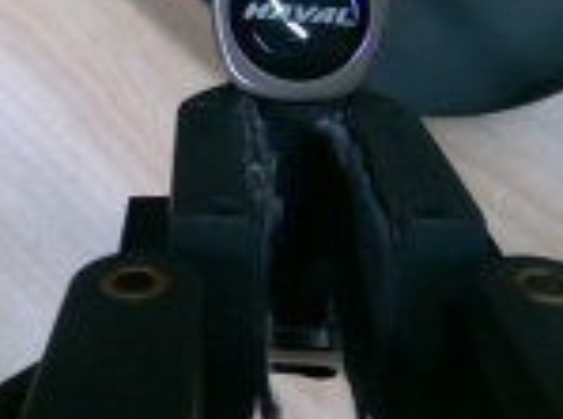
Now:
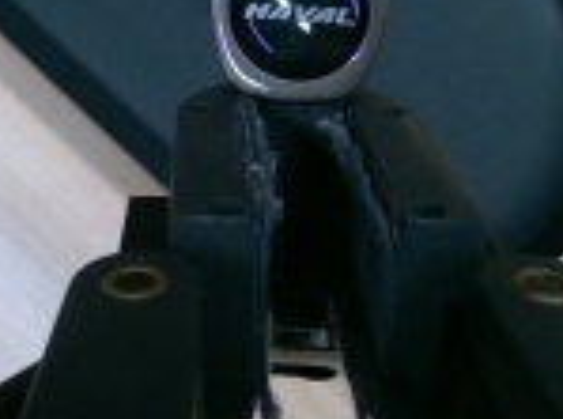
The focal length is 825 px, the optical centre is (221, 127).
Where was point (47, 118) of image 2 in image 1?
out of view
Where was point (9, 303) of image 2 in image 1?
[11, 122]
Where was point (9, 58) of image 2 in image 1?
out of view
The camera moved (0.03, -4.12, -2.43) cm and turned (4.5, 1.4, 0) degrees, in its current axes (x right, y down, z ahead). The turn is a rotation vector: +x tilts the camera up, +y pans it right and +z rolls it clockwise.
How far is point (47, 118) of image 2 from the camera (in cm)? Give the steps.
Same point in image 1: out of view, so can't triangulate
Estimated depth ≈ 28.1 cm
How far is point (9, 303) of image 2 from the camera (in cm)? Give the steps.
Same point in image 1: (11, 122)
Lens distortion: small
With the camera's turn undone = (11, 122) rotated by (-4.5, -1.4, 0) degrees = (-11, 187)
Shift in y = 187 - 303 = -116 px
Pixels from centre = 187 - 127 = 60 px
Depth = (focal length * move down - pixels from centre * move ahead) / shift = (825 * (-4.12) - 60 * (-2.43)) / (-116) = (-3399 - (-145.8)) / (-116) = -3253.2 / (-116) = 28.0 cm
